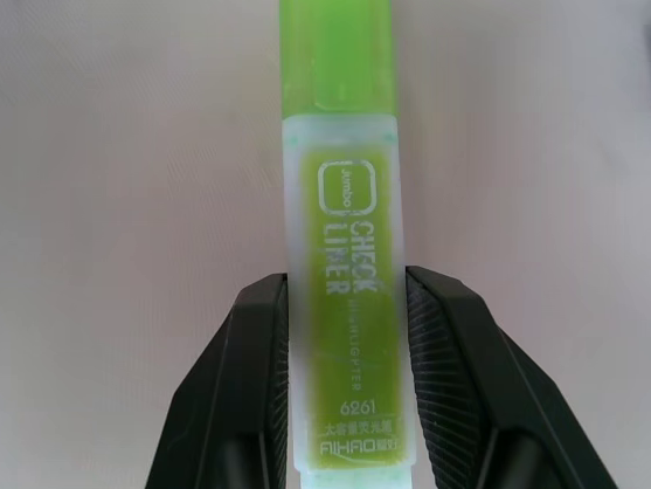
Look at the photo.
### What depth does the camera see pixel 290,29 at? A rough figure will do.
Roughly 9 centimeters.

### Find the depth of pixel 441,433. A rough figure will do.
I'd say 7 centimeters.

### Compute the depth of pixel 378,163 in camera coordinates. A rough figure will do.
The camera is 9 centimeters from pixel 378,163.

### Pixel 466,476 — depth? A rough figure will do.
Roughly 6 centimeters.

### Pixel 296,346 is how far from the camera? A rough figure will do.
About 9 centimeters from the camera.

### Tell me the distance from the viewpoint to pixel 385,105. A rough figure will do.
9 centimeters.

